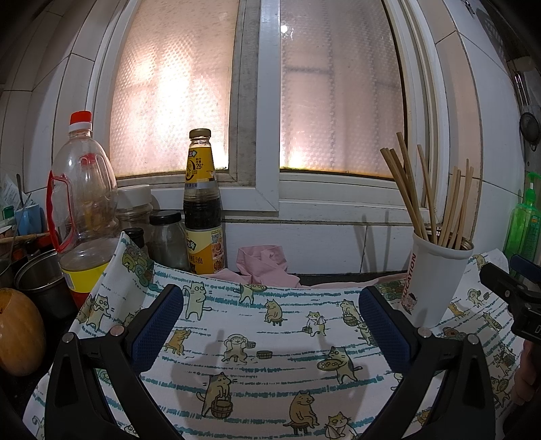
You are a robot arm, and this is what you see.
Q1. I need the actual distance from the point at x=243, y=213 to the point at x=358, y=59, not the on-screen one.
A1. I'd say 17.3in.

Q2. I need the actual distance from the point at x=103, y=184 to the point at x=346, y=283, not the on-screen one.
A2. I'd say 14.8in.

Q3. I need the actual distance from the point at x=297, y=75 to the point at x=232, y=370, not the on-screen one.
A3. I'd say 20.1in.

